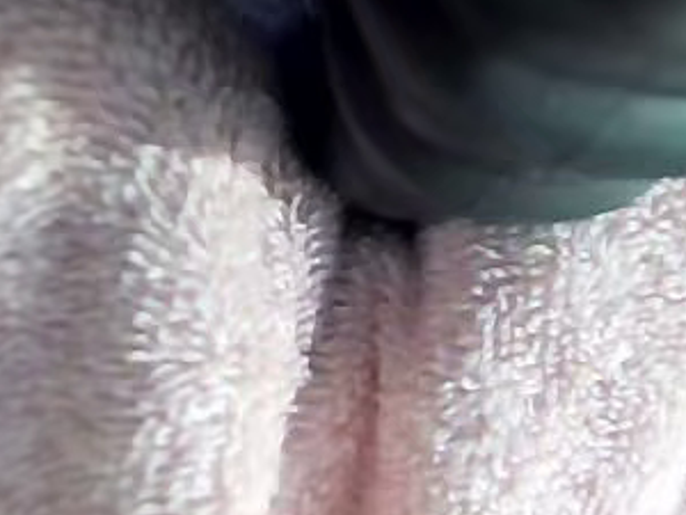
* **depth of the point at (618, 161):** 7.6 cm
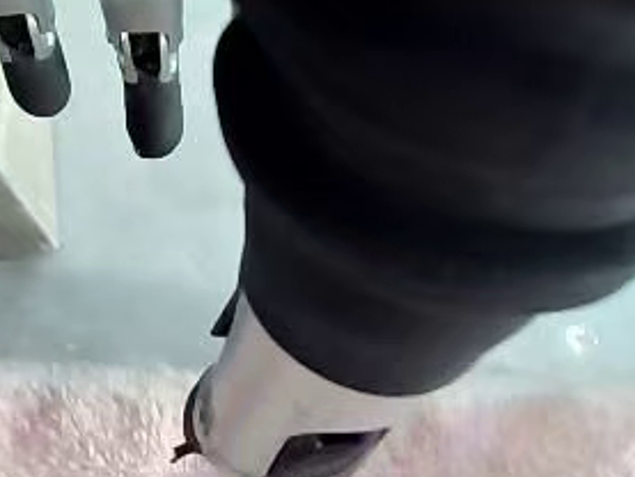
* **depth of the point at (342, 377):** 7.7 cm
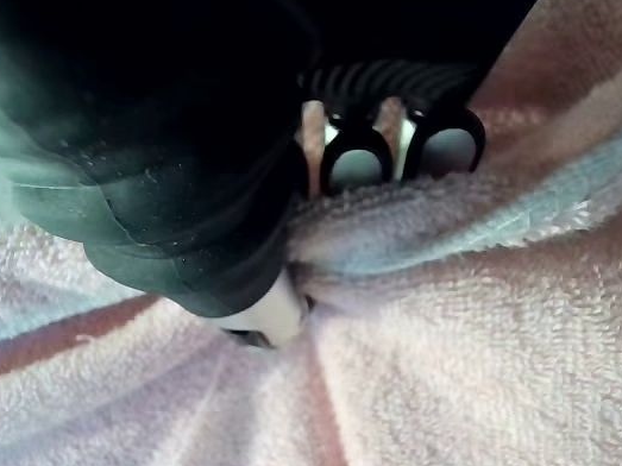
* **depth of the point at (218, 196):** 6.1 cm
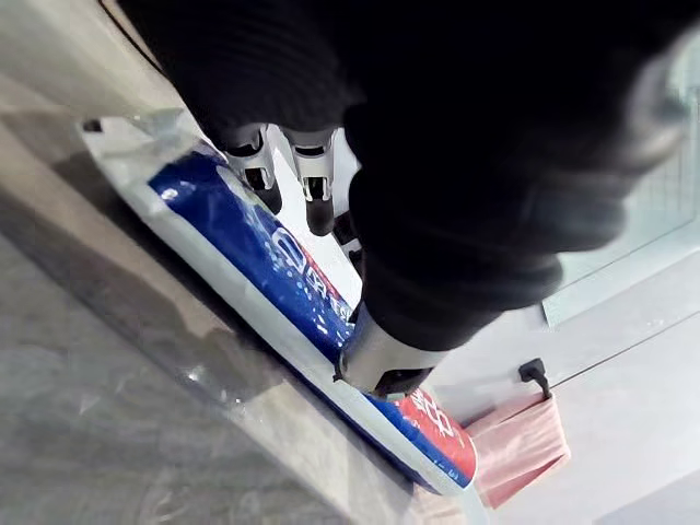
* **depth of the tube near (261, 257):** 10.2 cm
